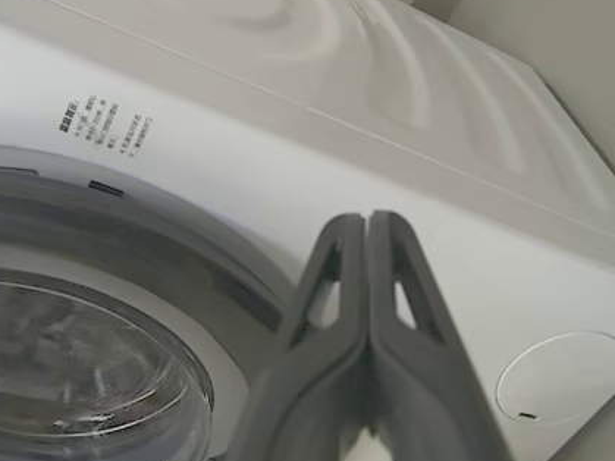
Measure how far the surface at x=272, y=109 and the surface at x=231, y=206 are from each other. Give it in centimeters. Roughly 5.7 cm in a straight line.
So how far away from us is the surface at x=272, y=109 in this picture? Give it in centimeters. 39.5 cm, roughly.
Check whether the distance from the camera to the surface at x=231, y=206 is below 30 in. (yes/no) yes
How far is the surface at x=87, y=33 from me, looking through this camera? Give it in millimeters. Estimated at 360 mm.
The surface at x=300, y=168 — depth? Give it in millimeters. 388 mm or so.
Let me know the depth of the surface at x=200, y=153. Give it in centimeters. Around 37.5 cm.
